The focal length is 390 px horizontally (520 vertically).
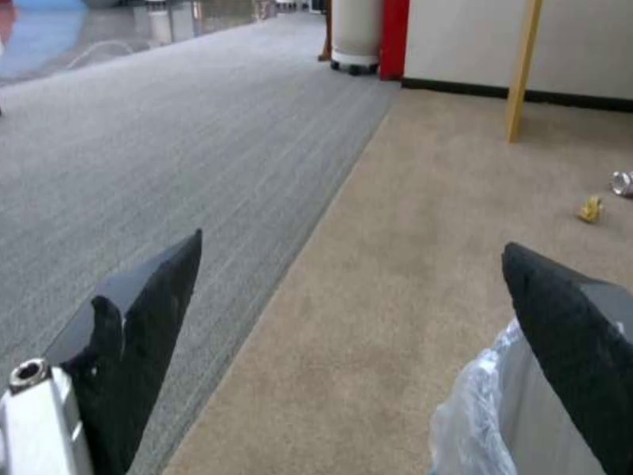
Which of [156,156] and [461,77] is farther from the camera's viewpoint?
[461,77]

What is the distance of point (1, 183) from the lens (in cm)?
128.6

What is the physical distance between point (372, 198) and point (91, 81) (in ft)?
6.869

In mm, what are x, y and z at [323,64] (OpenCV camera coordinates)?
(59, -918, 2754)

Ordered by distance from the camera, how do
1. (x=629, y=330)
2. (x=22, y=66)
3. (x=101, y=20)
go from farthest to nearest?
(x=101, y=20) → (x=22, y=66) → (x=629, y=330)

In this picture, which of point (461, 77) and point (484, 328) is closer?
point (484, 328)

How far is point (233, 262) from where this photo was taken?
947 millimetres

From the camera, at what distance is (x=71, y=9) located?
18.430ft

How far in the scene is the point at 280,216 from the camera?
1.116 m

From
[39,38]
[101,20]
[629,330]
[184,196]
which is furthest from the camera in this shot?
[101,20]

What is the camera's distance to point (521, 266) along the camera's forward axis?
4.43 inches

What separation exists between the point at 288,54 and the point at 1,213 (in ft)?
7.642

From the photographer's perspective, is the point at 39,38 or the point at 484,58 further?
the point at 39,38

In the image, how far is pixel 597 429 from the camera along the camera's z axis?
8.5cm

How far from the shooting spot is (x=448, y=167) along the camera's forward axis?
1.357 m

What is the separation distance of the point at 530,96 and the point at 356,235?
1540 millimetres

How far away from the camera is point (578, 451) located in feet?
1.217

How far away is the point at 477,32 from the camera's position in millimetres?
2032

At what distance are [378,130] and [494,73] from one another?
2.815 feet

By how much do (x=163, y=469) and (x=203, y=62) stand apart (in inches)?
105.86

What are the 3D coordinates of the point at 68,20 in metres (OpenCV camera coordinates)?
(-3.049, -1.998, 4.825)

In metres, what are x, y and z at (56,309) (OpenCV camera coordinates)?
(-0.552, 0.115, 0.818)

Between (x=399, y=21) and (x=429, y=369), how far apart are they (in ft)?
6.393
